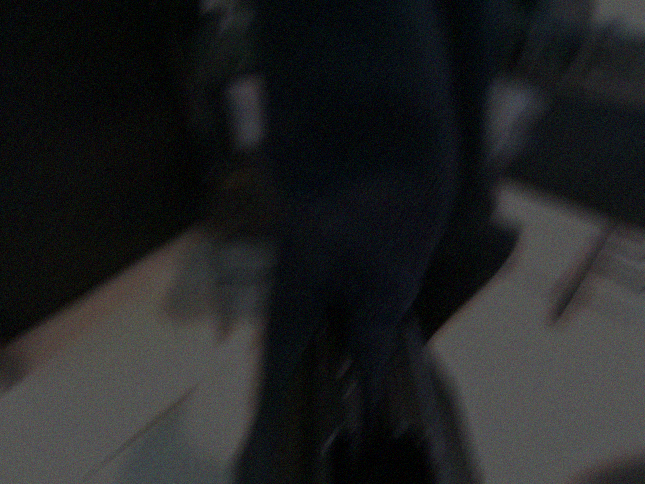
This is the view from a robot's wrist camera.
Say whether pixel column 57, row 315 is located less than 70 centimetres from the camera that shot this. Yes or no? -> No.
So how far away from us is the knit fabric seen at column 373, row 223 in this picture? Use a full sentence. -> From the lens, the knit fabric seen at column 373, row 223 is about 9 centimetres away.
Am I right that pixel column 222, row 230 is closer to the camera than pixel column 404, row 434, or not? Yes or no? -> No.
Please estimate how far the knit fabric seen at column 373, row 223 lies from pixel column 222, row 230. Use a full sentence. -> The distance separating the knit fabric seen at column 373, row 223 and pixel column 222, row 230 is roughly 77 centimetres.
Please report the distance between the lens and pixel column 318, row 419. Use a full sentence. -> Relative to the camera, pixel column 318, row 419 sits at a depth of 6 centimetres.
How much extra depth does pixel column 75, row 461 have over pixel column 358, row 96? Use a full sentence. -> Depth-wise, pixel column 75, row 461 exceeds pixel column 358, row 96 by 72 centimetres.
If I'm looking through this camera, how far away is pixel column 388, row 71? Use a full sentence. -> The z-distance from the camera to pixel column 388, row 71 is 9 centimetres.
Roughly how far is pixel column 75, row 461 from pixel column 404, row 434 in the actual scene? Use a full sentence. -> A string stretched from pixel column 75, row 461 to pixel column 404, row 434 would measure 99 centimetres.
